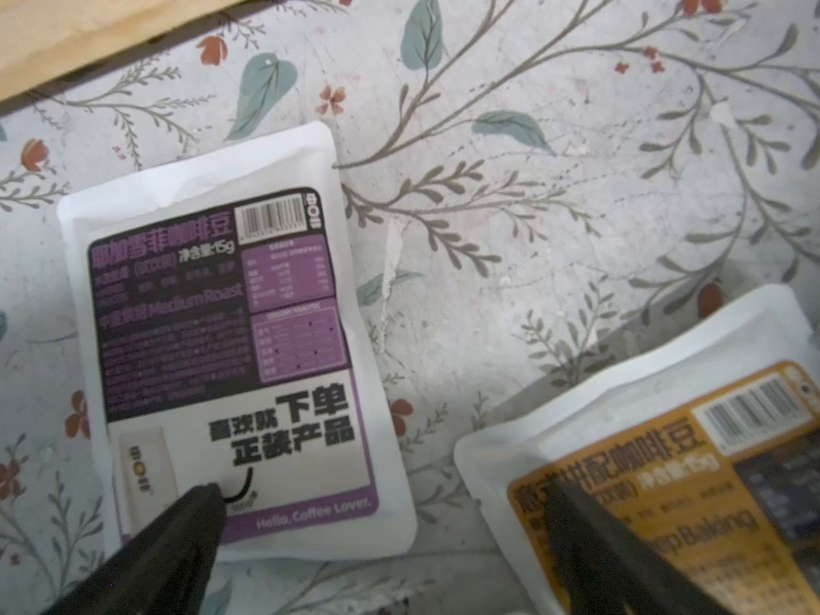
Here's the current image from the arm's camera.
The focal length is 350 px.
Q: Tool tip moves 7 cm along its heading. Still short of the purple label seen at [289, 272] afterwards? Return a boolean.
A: false
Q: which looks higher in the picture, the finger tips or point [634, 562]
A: the finger tips
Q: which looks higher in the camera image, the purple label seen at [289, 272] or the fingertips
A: the purple label seen at [289, 272]
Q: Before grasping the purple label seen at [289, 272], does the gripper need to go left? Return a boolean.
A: true
